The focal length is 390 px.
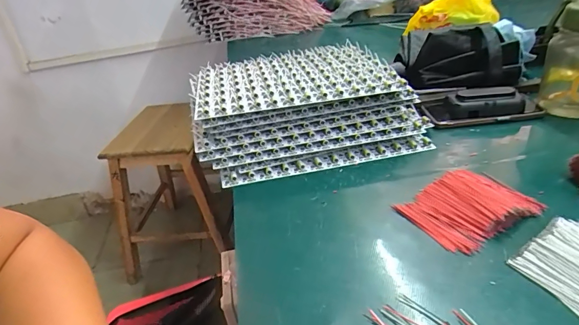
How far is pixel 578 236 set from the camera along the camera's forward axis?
1.096ft

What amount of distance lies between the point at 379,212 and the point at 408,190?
2.07 inches

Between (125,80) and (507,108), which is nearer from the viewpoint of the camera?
(507,108)

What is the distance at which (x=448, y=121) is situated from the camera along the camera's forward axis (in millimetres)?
569

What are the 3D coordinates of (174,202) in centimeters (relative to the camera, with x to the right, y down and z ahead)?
(-49.0, 17.1, 165.7)

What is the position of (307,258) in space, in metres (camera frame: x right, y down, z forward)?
(0.017, 0.091, 0.370)

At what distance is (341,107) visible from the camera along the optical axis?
529mm

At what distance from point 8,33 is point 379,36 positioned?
1234 mm

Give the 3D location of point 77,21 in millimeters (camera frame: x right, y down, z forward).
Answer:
(-746, -496, 1366)

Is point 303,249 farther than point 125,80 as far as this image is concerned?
No

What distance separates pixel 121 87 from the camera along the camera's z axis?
1.52 metres

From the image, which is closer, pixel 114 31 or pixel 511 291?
pixel 511 291

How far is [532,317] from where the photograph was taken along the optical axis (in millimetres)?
295

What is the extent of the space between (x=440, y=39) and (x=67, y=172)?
61.24 inches

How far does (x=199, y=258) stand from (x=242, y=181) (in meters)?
0.97

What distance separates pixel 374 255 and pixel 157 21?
4.013 feet

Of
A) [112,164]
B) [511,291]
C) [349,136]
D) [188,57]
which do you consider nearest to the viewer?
[511,291]

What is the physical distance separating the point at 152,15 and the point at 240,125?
1003mm

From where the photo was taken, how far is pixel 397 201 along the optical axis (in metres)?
0.43

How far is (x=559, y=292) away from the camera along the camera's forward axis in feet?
1.01

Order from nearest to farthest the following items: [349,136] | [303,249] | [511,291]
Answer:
1. [511,291]
2. [303,249]
3. [349,136]

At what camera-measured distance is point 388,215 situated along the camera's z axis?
1.363ft

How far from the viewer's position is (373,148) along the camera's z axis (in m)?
0.53
